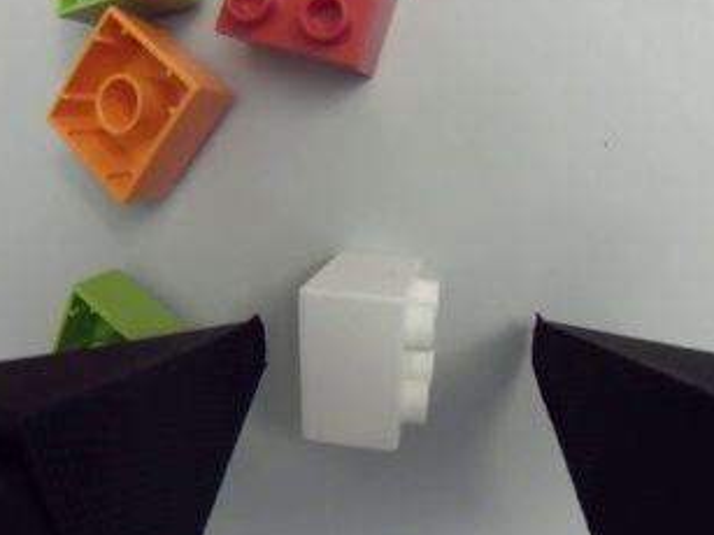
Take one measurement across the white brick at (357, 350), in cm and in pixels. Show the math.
Real span: about 2.5 cm
Opposite edges: (299, 346), (434, 356)
Span in pixels = sqrt((434 - 299)^2 + (356 - 346)^2) = 135 px
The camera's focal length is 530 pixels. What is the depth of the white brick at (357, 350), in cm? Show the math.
Depth = focal length * real span / span in pixels = 530 * 2.5 / 135 = 9.8 cm
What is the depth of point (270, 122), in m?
0.120
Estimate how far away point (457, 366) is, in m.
0.121
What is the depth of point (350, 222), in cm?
12.0
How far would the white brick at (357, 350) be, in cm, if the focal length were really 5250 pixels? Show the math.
Depth = focal length * real span / span in pixels = 5250 * 2.5 / 135 = 97.2 cm
